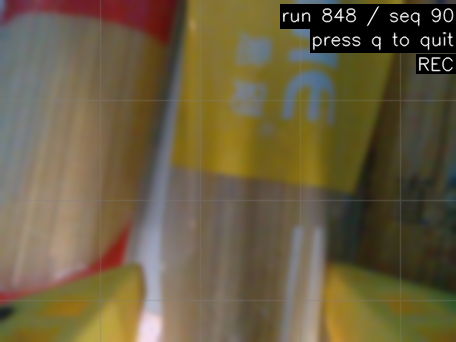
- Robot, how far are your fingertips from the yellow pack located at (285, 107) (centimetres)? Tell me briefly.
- Roughly 5.7cm.
